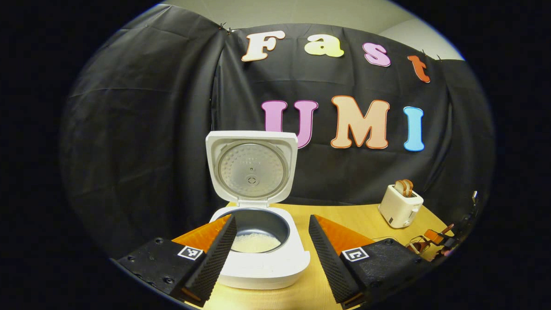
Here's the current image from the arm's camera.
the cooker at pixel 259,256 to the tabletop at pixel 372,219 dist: 585 millimeters
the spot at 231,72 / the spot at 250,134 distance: 677 millimeters
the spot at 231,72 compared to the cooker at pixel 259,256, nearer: the cooker at pixel 259,256
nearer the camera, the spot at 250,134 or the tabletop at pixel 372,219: the spot at 250,134
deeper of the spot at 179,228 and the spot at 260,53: the spot at 260,53
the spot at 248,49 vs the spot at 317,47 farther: the spot at 248,49
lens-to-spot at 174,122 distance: 552 millimeters
